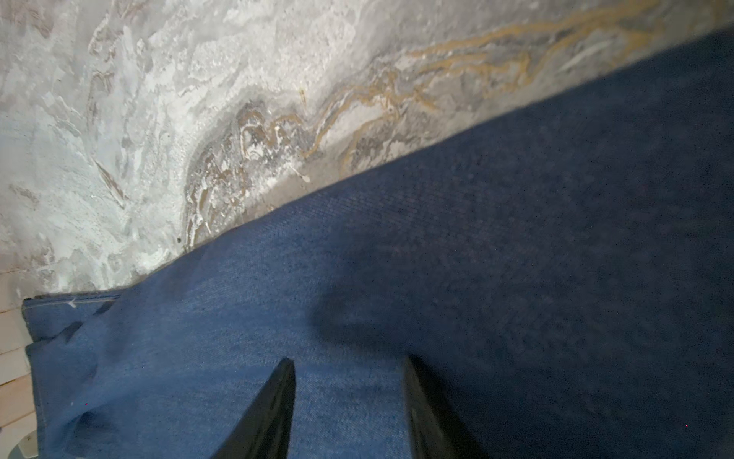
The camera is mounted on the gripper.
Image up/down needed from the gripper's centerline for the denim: up
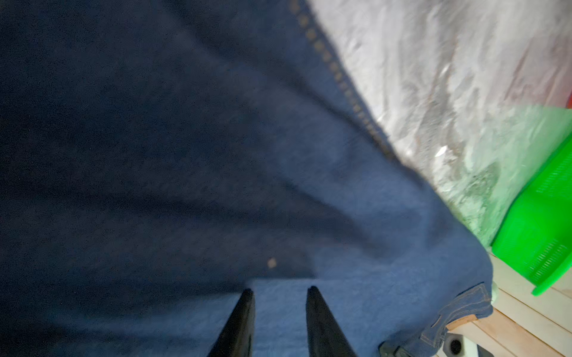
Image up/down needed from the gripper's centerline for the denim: up
